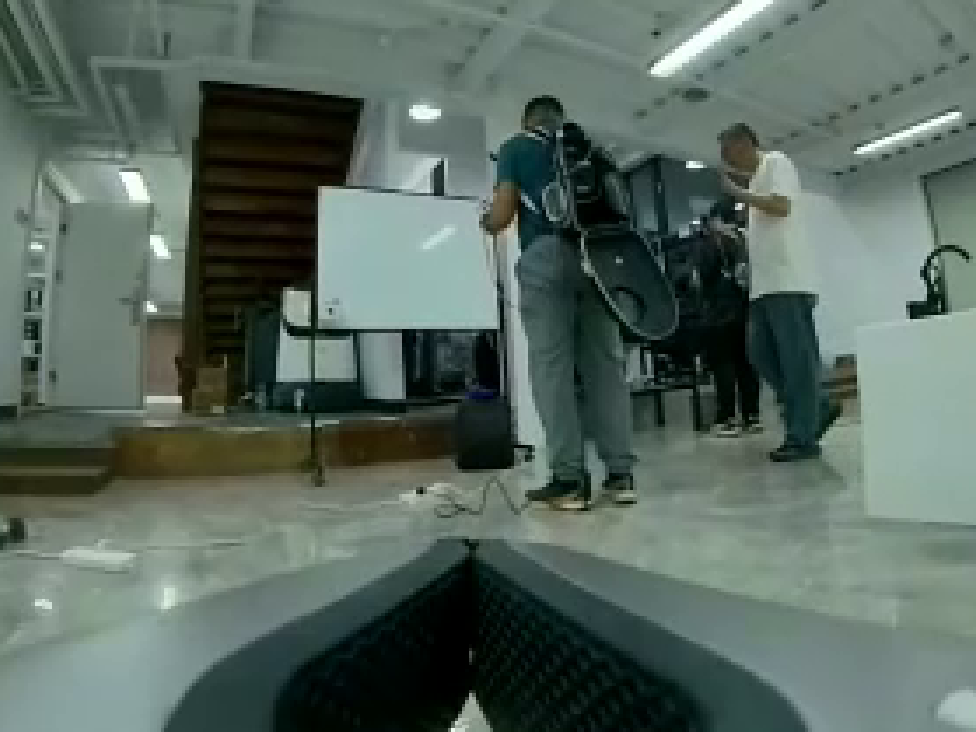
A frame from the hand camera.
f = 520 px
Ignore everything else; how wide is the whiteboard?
About 1.08 m.
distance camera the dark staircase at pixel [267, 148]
About 4.04 m.
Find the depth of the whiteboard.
About 3.10 m.
